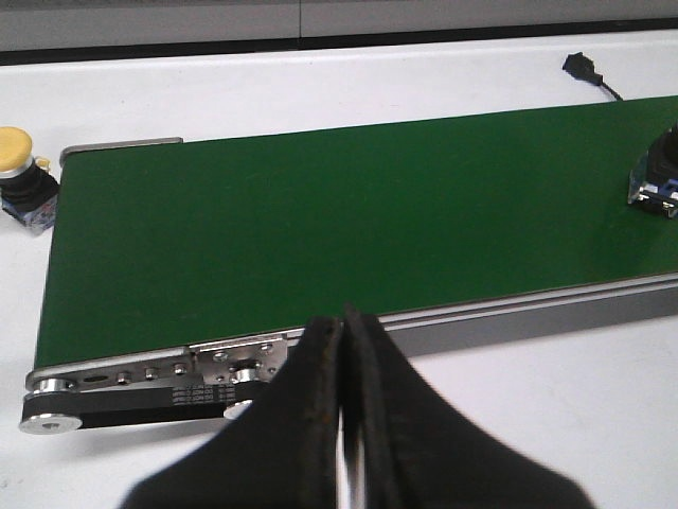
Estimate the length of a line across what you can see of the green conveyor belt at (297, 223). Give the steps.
Actual span ≈ 37.6 cm
Edges: (50, 261), (627, 174)
Span in pixels = √((627 − 50)² + (261 − 174)²) = 584 px
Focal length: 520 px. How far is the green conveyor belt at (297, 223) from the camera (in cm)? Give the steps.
Distance = focal length × actual span / span in pixels = 520 × 37.6 / 584 = 33.5 cm
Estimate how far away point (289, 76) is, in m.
0.511
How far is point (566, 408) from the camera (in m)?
0.341
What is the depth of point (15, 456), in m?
0.305
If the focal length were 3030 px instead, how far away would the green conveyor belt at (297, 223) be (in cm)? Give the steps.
Distance = focal length × actual span / span in pixels = 3030 × 37.6 / 584 = 195.1 cm
